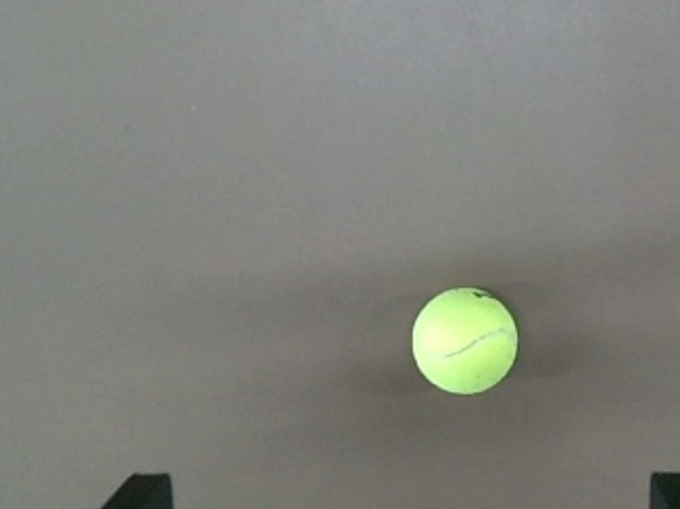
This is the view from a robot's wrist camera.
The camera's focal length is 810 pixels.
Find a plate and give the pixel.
I'd need a view that shows the plate, and this one doesn't.

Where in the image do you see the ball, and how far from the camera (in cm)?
(x=464, y=343), 53 centimetres

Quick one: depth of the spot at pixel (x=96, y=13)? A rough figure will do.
About 56 centimetres from the camera.

